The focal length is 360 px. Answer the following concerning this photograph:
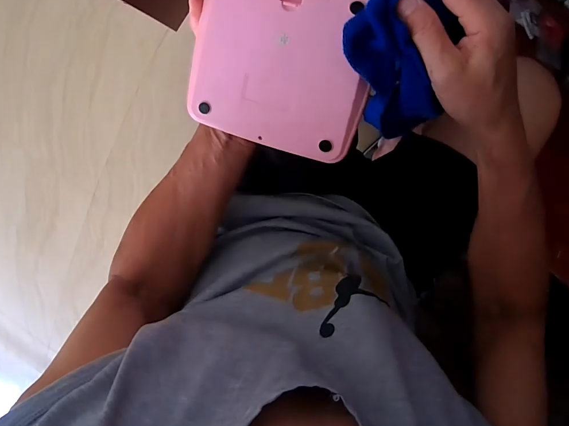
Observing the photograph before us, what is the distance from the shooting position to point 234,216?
0.41 meters

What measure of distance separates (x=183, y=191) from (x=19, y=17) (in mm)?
967

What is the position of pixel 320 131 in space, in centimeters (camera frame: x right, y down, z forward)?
(2.8, -6.2, 26.9)

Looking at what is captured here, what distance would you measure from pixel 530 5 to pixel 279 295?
33.86 inches

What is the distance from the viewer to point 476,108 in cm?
20.4

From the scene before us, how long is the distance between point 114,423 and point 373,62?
0.28 m

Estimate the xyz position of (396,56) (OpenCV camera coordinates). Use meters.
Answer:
(0.077, -0.102, 0.212)

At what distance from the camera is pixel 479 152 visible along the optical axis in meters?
0.23

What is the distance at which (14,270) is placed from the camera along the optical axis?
980 mm

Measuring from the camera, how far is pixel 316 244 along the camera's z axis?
37.0 cm

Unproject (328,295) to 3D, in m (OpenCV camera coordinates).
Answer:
(0.040, 0.075, 0.316)

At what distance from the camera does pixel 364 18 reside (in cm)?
20.1

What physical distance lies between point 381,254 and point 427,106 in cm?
22.1

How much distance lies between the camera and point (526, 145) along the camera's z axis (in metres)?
0.23

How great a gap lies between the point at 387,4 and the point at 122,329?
12.78 inches

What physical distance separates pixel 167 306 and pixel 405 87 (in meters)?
0.31

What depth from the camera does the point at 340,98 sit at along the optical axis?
251 mm

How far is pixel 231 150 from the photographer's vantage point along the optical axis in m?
0.32
